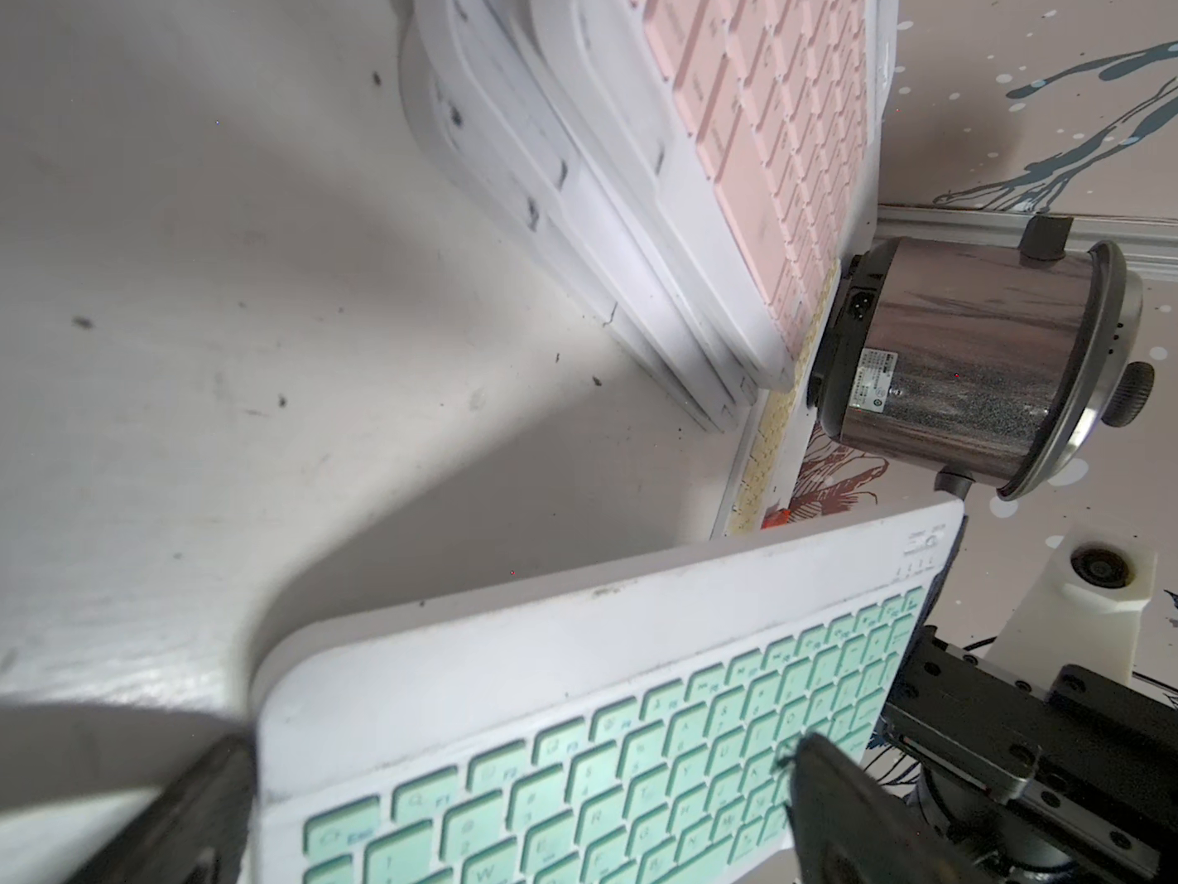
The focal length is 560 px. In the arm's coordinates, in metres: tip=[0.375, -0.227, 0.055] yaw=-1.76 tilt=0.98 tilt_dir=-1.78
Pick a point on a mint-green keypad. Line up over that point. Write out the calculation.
Mint-green keypad: pixel (540, 841)
Going straight down, the gripper lands at: (429, 698)
Offset right in the picture ≈ 0.016 m
Offset up in the picture ≈ -0.053 m
Picture right, in the arm's axes = (cos(yaw), sin(yaw)) = (cos(-1.76), sin(-1.76)) = (-0.188, -0.982)
Picture up, in the arm's axes = (-sin(yaw), cos(yaw)) = (0.982, -0.188)
Move = offset right · picture right + offset up · picture up = 0.016 · (-0.188, -0.982) + (-0.053) · (0.982, -0.188) = (-0.055, -0.006) m
Target = tip + move = (0.375, -0.227) + (-0.055, -0.006) = (0.320, -0.233) m
Length of the move = √((-0.055)² + (-0.006)²) = 0.055 m
Lined up to begin with (within 0.02 m)? 0.055 ≥ 0.02, so no
